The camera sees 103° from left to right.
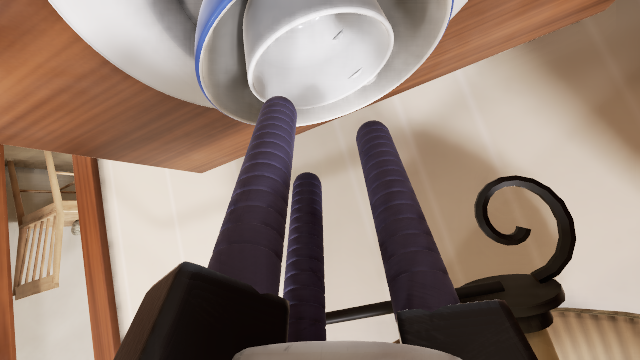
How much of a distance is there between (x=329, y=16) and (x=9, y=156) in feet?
7.993

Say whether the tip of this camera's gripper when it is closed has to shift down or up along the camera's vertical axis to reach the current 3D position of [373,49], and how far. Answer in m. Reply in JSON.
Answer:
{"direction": "up", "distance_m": 0.064}

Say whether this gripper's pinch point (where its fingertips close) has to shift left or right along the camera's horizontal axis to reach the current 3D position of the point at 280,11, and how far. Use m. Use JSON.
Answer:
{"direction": "left", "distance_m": 0.018}

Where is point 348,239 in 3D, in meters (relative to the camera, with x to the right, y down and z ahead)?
(0.059, 0.122, 0.526)

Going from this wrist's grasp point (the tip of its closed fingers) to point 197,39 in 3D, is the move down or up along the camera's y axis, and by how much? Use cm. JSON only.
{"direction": "up", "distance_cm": 4.1}

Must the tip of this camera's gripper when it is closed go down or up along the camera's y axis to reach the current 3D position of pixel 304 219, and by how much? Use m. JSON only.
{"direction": "down", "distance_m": 0.040}

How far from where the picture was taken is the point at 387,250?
0.076 meters

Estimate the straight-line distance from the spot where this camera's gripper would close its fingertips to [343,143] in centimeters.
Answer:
41.5

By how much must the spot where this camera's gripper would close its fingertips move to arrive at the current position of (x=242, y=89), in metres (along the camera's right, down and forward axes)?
(-0.058, -0.046, 0.052)

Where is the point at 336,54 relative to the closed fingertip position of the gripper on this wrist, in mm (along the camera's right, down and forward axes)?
(12, -72, 52)

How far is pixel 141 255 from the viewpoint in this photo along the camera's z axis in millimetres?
697

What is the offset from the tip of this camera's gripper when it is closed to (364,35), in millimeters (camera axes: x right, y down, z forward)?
(30, -75, 31)

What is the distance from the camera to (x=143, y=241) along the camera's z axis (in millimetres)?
699

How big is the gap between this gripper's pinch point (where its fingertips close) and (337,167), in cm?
40.9

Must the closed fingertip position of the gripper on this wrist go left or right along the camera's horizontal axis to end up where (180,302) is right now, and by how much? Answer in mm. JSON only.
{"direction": "left", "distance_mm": 22}

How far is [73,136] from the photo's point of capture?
27.6 centimetres

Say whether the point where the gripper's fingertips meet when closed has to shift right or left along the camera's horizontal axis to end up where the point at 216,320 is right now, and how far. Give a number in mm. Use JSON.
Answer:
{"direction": "left", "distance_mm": 17}

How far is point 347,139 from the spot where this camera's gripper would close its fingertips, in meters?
0.415

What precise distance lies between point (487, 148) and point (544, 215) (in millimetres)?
142

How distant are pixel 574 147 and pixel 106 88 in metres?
0.640
